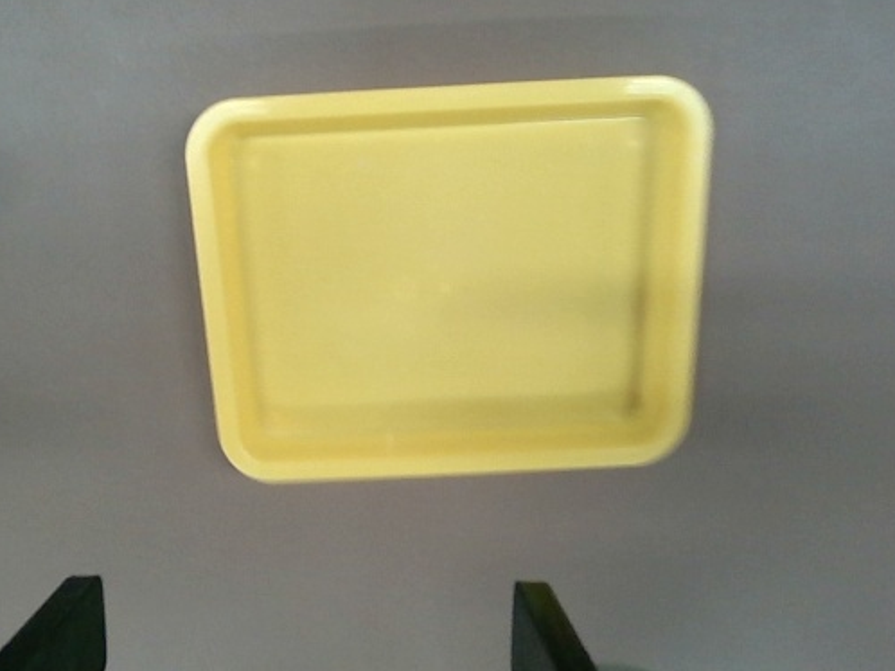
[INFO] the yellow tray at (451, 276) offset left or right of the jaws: 8 centimeters right
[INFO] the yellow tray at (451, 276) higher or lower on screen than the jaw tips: higher
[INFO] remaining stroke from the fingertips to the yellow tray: 34 centimeters
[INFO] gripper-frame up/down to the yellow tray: 7 centimeters up
